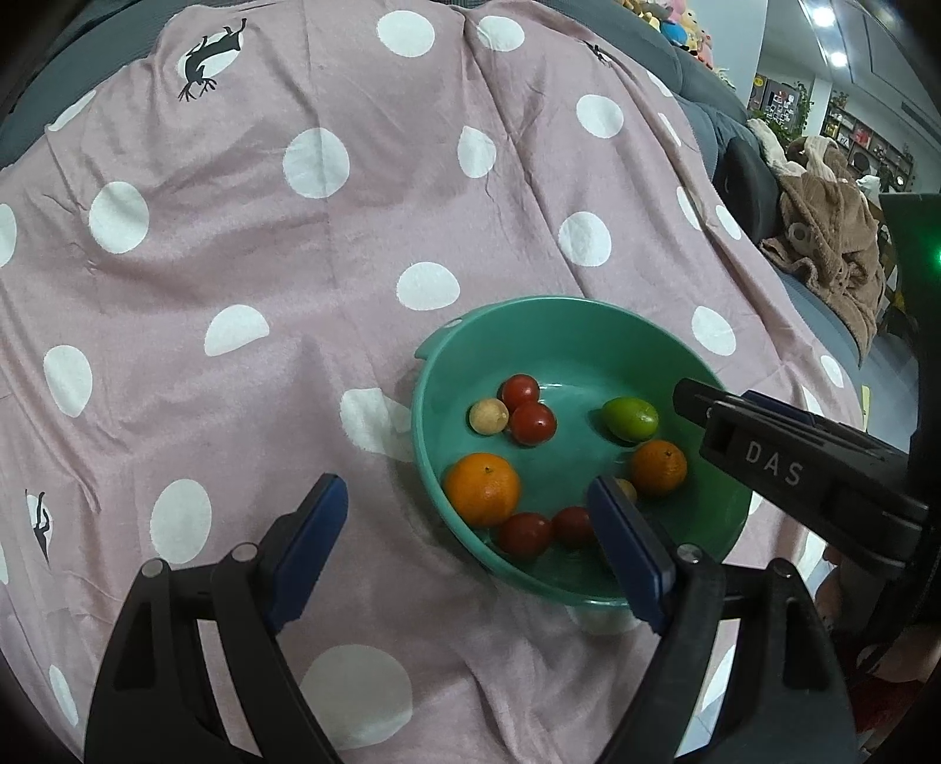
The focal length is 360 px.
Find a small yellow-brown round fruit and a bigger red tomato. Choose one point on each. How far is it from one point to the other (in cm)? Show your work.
Small yellow-brown round fruit: pixel (488, 417), depth ≈ 24.3 cm
Bigger red tomato: pixel (534, 425), depth ≈ 24.2 cm
Gap across the image ≈ 3.2 cm
Depth gap = 24.3 - 24.2 = 0.1 cm
Straight-line distance = √(gap across the image² + depth gap²) = √(3.2² + 0.1²) = 3.2 cm
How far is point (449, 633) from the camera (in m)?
0.150
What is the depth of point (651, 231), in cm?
37.8
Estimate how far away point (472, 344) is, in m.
0.229
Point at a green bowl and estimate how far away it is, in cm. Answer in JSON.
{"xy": [589, 354], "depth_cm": 27.1}
